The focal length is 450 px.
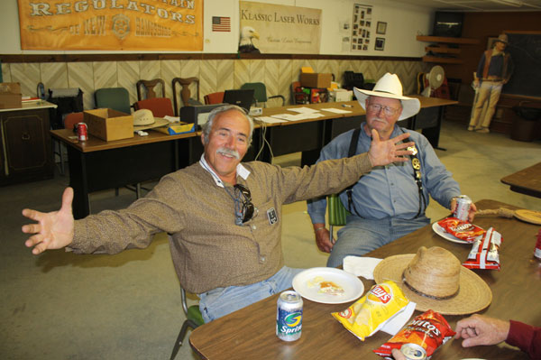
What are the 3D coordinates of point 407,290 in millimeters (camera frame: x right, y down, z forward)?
(469, 381, 1538)

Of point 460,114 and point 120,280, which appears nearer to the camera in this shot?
point 120,280

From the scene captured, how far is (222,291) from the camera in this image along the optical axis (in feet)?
5.95

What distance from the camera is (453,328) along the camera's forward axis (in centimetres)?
137

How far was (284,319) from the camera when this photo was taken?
1267mm

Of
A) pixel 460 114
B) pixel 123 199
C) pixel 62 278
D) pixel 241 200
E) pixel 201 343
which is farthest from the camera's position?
pixel 460 114

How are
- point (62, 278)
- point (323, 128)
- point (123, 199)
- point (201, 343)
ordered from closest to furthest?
point (201, 343), point (62, 278), point (123, 199), point (323, 128)

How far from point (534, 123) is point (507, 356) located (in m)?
8.36

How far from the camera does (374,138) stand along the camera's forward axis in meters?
2.05

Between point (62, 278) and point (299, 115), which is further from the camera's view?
point (299, 115)

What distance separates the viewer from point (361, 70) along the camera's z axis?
30.7ft

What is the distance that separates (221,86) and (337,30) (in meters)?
2.89

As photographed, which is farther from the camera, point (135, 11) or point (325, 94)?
point (325, 94)

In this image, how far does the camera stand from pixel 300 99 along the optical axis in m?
7.76

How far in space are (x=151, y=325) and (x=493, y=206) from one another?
2.06 m

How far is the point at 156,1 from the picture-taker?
6035mm

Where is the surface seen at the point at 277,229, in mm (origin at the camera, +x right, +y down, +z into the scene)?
(30, 222, 2008)

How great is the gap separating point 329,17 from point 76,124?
604 cm

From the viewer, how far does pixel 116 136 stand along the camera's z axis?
11.9 ft

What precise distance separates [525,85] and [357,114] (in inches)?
223

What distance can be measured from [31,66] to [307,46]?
4696 mm

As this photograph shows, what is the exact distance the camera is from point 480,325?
1.30 metres

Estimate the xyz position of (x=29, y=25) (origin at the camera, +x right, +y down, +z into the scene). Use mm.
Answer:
(-2730, -1745, 5066)
